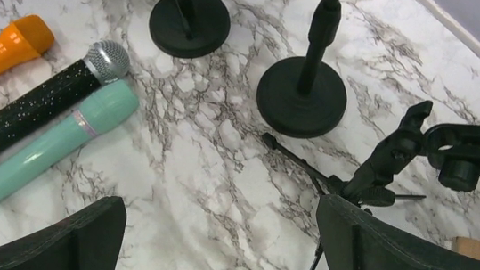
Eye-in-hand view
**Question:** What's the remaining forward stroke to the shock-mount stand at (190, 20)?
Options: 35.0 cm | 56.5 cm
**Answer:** 35.0 cm

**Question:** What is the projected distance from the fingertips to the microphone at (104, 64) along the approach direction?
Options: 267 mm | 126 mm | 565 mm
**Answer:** 267 mm

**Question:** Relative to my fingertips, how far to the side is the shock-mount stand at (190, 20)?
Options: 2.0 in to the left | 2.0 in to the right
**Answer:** 2.0 in to the left

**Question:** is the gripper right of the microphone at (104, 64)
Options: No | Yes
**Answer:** Yes

